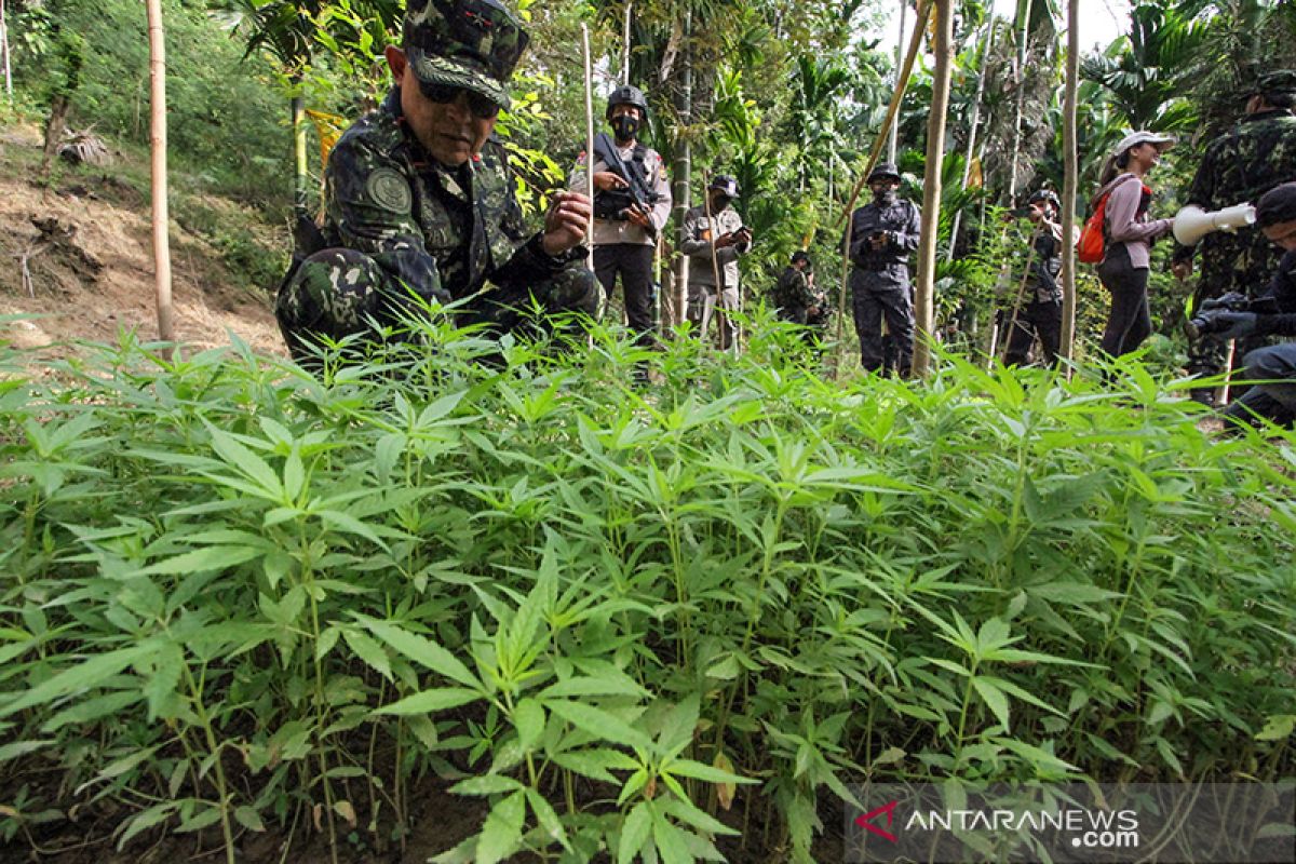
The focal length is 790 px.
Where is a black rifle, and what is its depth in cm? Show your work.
Location: (620, 196)
Endpoints: (596, 135), (649, 233)
Apparent size = √((649 - 596)² + (233 - 135)²) = 111 px
Actual size ≈ 63.1 cm
Distance = focal length × actual size / apparent size = 790 × 63.1 / 111 = 449.1 cm
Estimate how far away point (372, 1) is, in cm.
508.0
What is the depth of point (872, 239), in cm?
551.5
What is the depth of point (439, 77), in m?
2.403
